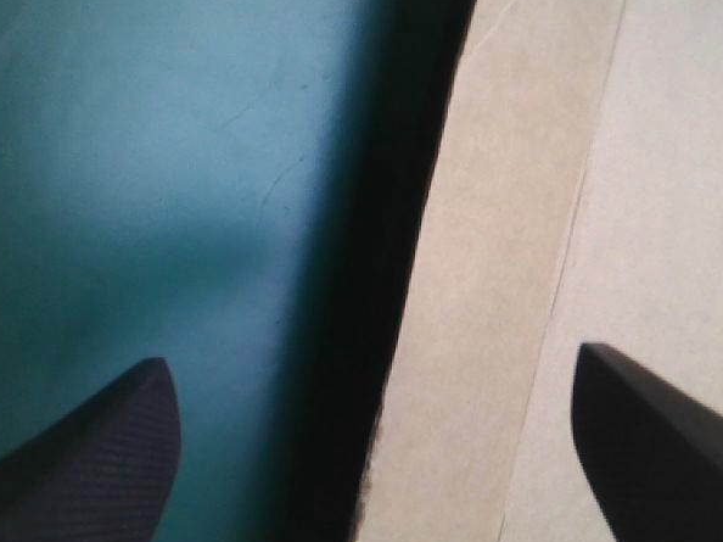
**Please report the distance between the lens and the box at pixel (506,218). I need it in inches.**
Looks like 7.9 inches.

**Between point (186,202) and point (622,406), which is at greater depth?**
Point (186,202), by depth.

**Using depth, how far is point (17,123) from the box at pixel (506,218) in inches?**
About 5.6 inches, straight-line.

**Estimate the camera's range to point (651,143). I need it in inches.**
That's 10.1 inches.

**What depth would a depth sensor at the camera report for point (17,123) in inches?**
5.6 inches.

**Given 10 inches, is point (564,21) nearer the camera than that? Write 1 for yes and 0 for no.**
1

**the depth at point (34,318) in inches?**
About 5.9 inches from the camera.

